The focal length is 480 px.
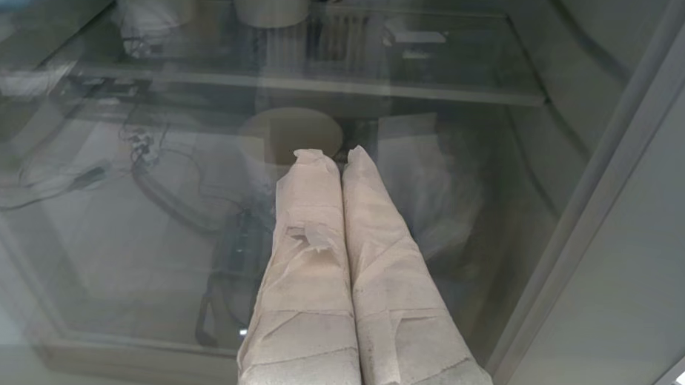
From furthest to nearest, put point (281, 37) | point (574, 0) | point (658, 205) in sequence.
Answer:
1. point (281, 37)
2. point (574, 0)
3. point (658, 205)

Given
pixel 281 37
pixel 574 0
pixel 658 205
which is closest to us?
pixel 658 205

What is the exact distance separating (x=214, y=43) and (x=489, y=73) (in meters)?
0.196

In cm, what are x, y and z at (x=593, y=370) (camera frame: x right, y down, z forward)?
(10.9, 7.8, 21.9)

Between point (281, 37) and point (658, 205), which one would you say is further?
point (281, 37)

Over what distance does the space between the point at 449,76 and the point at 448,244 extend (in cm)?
15.9

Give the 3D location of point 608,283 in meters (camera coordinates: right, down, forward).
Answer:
(0.098, 0.034, 0.188)

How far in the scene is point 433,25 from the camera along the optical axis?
1.229 feet

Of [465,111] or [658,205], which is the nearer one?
[658,205]

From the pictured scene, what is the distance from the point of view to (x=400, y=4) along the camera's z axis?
0.376 m

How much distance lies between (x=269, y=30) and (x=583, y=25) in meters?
0.196

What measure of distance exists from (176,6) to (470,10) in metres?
0.211

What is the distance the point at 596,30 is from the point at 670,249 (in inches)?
3.67

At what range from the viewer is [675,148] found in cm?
15.0

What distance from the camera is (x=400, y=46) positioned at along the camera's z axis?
37.7 centimetres

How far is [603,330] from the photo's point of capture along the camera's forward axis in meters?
0.202

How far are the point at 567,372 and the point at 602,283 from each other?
0.060 metres

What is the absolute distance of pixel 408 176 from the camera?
26.9cm

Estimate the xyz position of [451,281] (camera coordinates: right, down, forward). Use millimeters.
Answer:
(59, 49, 269)

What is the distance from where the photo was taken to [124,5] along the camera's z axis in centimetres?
31.7

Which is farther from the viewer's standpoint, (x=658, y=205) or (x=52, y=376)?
(x=52, y=376)

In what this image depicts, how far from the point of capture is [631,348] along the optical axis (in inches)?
7.98

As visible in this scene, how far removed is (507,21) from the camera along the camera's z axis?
345 millimetres
